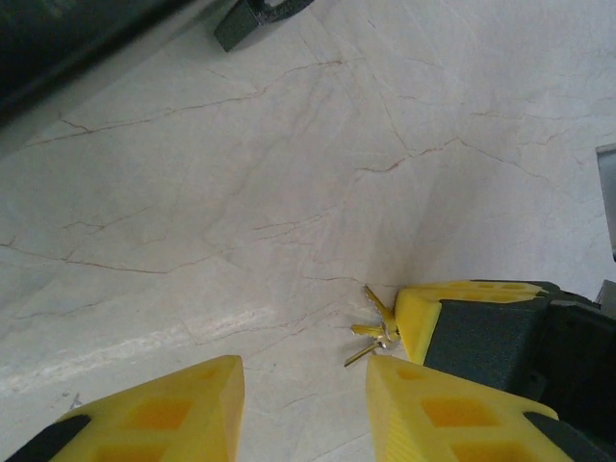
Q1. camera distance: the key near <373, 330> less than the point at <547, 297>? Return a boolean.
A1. False

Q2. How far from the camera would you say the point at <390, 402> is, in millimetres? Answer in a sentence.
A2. The z-distance from the camera to the point at <390, 402> is 70 millimetres.

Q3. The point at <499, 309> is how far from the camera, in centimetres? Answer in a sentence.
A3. The distance between the lens and the point at <499, 309> is 14.0 centimetres.

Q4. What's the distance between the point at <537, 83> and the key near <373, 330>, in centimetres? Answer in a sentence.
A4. The key near <373, 330> lies at a distance from the point at <537, 83> of about 17.9 centimetres.

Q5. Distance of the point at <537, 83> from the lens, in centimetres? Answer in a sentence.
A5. Measured from the camera, the point at <537, 83> is 22.6 centimetres away.

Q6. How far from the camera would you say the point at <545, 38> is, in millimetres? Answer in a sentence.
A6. The point at <545, 38> lies at roughly 222 millimetres from the camera.

